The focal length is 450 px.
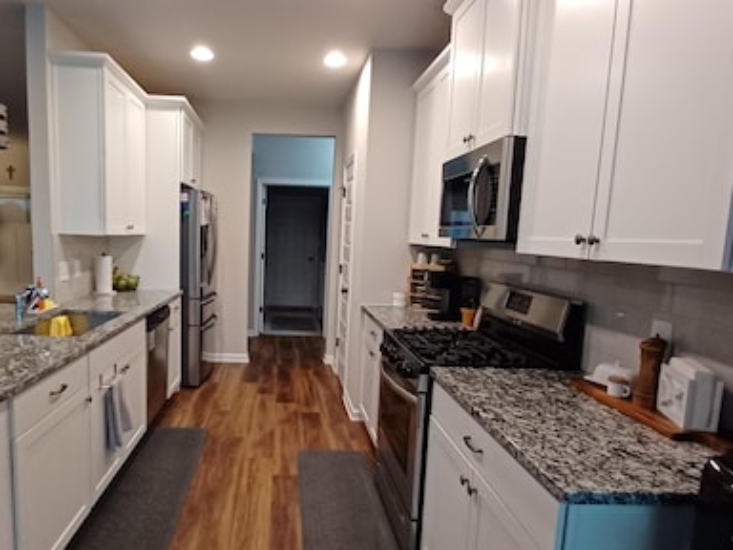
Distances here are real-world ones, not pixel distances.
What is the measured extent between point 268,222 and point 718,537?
6920 mm

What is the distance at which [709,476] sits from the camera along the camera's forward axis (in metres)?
0.95

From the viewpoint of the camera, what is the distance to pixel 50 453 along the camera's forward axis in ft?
5.01

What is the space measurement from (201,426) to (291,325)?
3.44m

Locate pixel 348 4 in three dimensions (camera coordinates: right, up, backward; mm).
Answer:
(-122, 1522, -2536)

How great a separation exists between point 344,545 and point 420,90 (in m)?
2.68

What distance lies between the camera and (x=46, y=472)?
4.92 ft

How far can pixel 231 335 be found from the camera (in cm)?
459

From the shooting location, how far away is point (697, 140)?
1085 mm

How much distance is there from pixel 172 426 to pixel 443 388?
2221 mm

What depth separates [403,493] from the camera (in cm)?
198

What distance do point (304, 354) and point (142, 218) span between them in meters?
2.46

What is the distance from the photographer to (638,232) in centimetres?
125

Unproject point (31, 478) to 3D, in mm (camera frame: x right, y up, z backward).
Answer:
(-1157, -702, -1396)

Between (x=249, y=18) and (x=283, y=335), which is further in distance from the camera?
(x=283, y=335)

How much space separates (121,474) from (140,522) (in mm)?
455

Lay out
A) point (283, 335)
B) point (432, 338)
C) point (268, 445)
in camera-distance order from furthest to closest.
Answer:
point (283, 335), point (268, 445), point (432, 338)

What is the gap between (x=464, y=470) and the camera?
1477 mm

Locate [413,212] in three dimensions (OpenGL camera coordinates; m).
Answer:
(0.29, 0.42, -3.13)

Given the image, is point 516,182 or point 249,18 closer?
point 516,182

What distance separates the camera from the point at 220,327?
457cm

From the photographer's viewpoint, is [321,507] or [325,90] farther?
[325,90]

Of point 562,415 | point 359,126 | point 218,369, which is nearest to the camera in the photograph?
point 562,415
